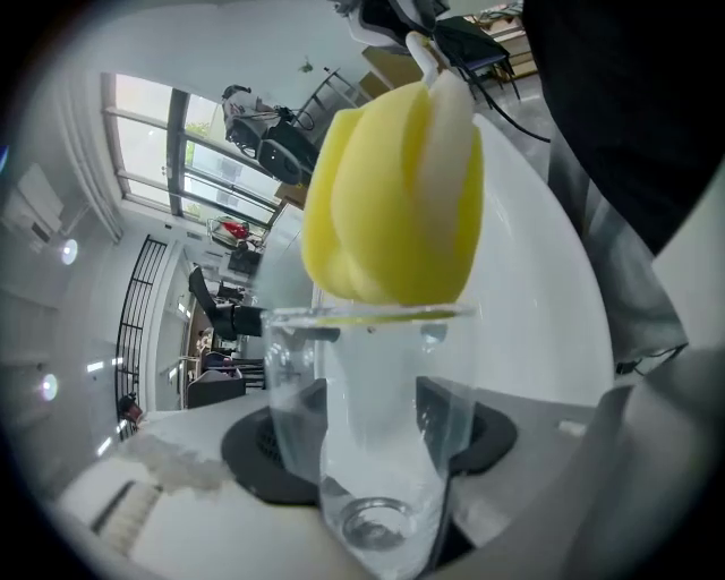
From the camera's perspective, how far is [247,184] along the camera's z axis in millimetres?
2542

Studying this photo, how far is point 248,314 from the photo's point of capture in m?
0.188

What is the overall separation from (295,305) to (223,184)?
10.385 feet

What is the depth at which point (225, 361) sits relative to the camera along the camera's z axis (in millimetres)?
1587

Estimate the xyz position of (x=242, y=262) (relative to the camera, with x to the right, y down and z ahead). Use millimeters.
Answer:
(-3701, -1012, 4332)

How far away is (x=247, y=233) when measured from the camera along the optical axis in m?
3.324

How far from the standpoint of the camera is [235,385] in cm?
96.7

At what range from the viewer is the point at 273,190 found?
281.9cm

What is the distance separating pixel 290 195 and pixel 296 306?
1474 mm

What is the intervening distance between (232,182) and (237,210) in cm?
79.6

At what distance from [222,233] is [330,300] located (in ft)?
14.781

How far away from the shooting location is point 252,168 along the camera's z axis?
7.256 feet

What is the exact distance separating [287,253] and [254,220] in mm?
2311

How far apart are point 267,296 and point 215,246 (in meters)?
3.263

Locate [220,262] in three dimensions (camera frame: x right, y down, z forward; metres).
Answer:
(-4.505, -1.043, 4.191)

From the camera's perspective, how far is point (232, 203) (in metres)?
2.882

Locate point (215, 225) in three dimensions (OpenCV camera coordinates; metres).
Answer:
(-3.416, -1.581, 2.910)

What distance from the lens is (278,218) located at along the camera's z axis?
3546mm
